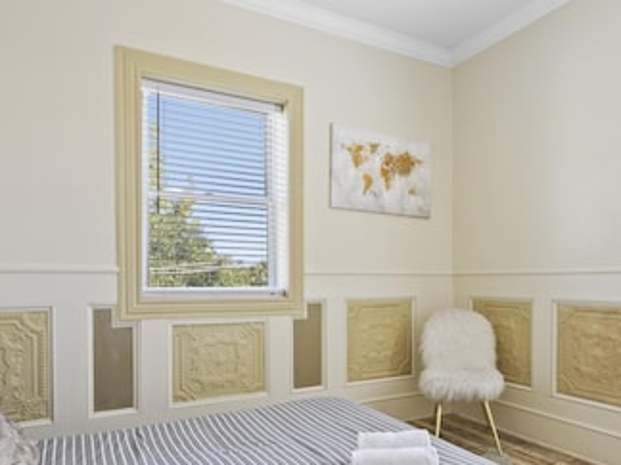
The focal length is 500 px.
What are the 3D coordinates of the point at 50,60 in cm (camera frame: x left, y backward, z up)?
(136, -295, 89)

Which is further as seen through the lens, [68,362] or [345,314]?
[345,314]

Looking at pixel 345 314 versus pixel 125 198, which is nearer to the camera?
pixel 125 198

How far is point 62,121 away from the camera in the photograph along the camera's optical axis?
2.94 metres

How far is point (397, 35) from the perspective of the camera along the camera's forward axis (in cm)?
391

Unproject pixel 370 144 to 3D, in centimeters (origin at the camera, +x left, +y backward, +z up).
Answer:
(-47, -378, 63)

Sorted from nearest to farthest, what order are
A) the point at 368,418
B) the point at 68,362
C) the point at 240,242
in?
the point at 368,418, the point at 68,362, the point at 240,242

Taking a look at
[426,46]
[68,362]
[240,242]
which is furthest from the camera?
[426,46]

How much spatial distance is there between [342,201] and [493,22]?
1.71 metres

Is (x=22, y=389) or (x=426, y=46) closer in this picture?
(x=22, y=389)

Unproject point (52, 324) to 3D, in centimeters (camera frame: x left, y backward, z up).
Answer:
(136, -280, -51)

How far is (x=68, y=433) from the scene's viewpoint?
277 centimetres

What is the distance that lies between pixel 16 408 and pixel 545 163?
11.3 feet

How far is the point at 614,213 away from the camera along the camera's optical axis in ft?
9.18

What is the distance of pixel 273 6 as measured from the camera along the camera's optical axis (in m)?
3.51

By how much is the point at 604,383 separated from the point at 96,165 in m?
3.21

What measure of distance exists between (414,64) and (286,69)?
1123 millimetres

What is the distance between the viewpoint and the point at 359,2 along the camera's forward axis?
3.54m

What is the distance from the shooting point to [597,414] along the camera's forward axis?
277 cm

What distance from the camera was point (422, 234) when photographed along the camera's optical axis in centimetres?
395

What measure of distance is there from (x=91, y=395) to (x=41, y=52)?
73.1 inches

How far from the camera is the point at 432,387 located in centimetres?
309

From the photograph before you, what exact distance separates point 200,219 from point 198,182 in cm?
23
